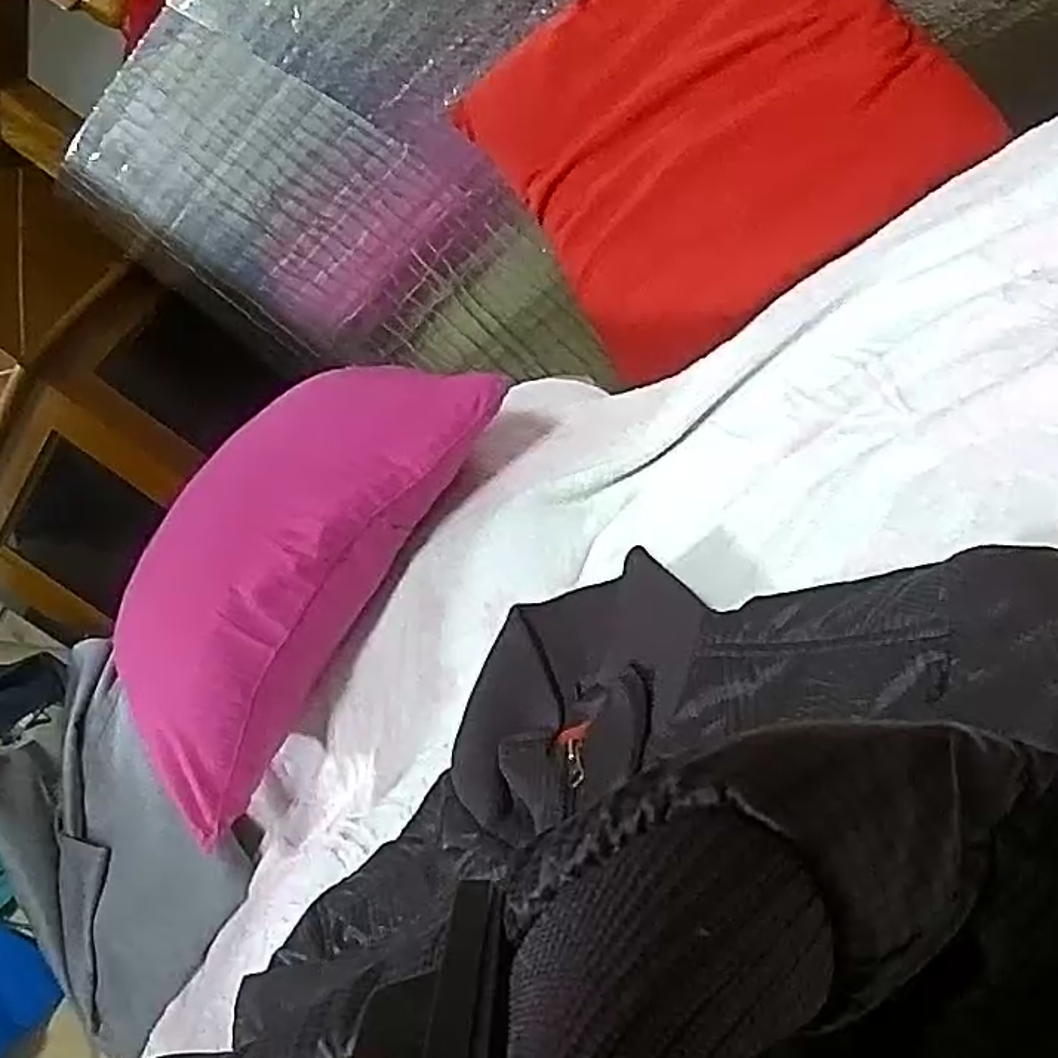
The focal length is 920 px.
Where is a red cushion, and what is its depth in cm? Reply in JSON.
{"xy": [729, 108], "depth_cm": 60.4}
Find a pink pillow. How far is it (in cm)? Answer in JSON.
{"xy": [294, 523], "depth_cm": 60.5}
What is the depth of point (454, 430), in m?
0.59
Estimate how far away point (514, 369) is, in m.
1.05
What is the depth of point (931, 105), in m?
0.52
